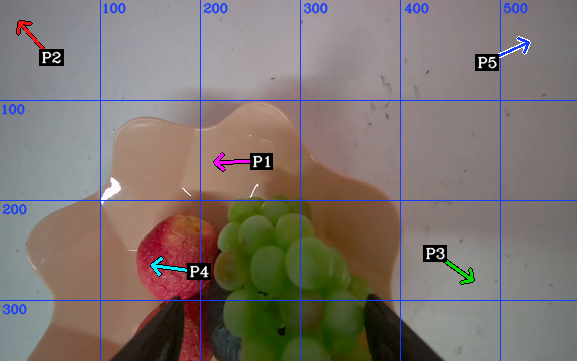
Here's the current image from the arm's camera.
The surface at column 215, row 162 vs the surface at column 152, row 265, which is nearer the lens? The surface at column 152, row 265.
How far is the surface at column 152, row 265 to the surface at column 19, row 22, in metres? ~0.381 meters.
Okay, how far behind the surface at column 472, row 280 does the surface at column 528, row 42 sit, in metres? ~0.032 meters.
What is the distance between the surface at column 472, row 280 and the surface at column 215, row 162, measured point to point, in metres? ~0.219 meters.
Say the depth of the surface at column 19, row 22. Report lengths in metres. ~0.261 meters.
